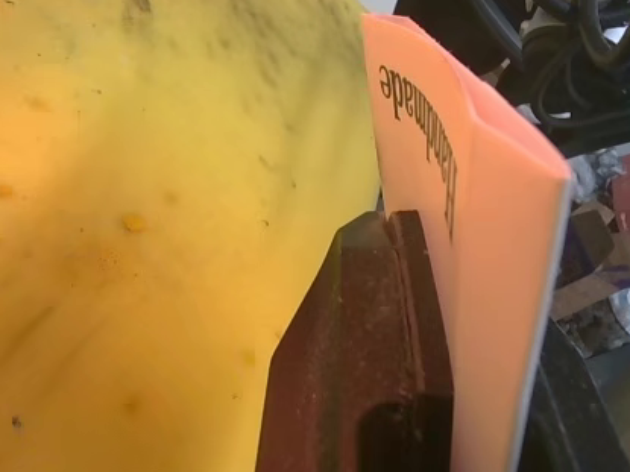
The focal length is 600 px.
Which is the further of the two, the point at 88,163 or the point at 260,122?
the point at 260,122

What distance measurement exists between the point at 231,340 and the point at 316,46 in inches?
7.30

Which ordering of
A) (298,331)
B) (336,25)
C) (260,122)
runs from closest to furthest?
(298,331) → (260,122) → (336,25)

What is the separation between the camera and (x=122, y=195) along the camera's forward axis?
0.181 meters

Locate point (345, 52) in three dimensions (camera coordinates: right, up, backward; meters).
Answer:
(0.017, 0.105, -0.333)

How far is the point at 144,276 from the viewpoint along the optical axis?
173 millimetres

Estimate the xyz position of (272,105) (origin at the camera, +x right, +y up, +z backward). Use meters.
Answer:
(-0.019, 0.057, -0.258)

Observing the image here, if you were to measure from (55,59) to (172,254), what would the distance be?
72 millimetres

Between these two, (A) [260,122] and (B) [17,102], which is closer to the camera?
(B) [17,102]

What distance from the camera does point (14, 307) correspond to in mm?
144

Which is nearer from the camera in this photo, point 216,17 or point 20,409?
point 20,409

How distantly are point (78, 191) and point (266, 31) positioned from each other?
0.149 metres

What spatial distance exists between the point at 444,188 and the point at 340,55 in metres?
0.277

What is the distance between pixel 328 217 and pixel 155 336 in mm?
101

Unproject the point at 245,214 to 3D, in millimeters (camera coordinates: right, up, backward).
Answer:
(-25, 8, -214)

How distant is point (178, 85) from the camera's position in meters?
0.222

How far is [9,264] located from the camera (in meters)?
0.148

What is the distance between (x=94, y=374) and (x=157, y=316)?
0.081 ft

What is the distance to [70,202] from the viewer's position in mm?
167

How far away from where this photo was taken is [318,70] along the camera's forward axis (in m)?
0.301

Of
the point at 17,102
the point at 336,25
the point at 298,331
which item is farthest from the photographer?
the point at 336,25

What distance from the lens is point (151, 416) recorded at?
155 millimetres

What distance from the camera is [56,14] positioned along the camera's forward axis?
196mm
